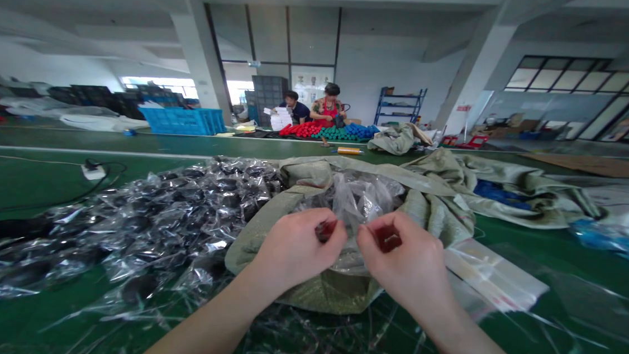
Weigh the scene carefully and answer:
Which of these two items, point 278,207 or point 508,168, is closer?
point 278,207

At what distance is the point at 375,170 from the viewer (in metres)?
0.536

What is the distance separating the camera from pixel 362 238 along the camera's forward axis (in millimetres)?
183

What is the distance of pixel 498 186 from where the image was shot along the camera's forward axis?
74.5 cm

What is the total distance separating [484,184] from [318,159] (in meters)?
0.815

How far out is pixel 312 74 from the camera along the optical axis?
3992 mm

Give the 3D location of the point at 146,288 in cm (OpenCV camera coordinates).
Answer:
(-30.9, 27.3, 33.9)

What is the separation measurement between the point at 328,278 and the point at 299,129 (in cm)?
182.2

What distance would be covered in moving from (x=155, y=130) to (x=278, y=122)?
3.836 ft

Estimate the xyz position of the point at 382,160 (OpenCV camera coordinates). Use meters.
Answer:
(0.509, -0.162, 1.269)

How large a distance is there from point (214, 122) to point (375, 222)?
2.152 meters

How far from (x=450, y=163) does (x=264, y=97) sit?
7.286m

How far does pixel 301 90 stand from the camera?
4226mm

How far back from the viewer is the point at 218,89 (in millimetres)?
4230

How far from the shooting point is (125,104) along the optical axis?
5.695 metres

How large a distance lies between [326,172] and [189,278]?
0.425 meters

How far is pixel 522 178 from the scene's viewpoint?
703mm

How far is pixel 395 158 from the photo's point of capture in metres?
1.305

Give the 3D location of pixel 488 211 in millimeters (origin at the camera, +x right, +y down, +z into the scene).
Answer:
(616, 162, 575)
